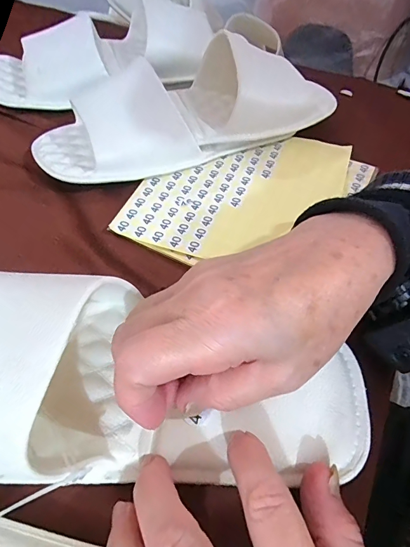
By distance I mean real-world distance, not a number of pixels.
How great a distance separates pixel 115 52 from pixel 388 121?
30.9 centimetres

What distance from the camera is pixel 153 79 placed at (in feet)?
0.960

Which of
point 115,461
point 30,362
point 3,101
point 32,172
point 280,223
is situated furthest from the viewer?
point 3,101

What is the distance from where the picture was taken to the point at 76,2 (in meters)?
0.978

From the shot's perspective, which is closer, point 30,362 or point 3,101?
point 30,362

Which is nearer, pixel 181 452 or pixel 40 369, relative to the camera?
pixel 40 369

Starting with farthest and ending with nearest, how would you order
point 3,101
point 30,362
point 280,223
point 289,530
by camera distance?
point 3,101, point 280,223, point 30,362, point 289,530

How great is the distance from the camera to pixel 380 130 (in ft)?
1.369

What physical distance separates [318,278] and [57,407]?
0.145 metres

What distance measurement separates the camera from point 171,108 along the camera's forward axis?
0.290 m

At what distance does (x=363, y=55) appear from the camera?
0.628 meters

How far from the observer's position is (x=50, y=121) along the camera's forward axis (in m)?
0.367

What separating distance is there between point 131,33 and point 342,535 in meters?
0.483

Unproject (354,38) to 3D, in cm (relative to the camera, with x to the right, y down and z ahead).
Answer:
(24.7, -38.9, 61.4)

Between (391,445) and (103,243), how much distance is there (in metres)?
0.344

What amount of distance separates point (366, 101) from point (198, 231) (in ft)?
0.896

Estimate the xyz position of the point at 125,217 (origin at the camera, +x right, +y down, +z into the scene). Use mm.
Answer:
(-60, -43, 281)

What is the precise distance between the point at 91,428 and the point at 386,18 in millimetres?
713

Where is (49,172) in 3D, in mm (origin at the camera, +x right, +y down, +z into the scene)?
(-125, -81, 298)

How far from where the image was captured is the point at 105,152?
0.293 metres

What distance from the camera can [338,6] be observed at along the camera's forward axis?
58.6 cm

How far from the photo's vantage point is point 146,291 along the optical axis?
0.246 metres

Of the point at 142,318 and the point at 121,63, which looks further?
the point at 121,63
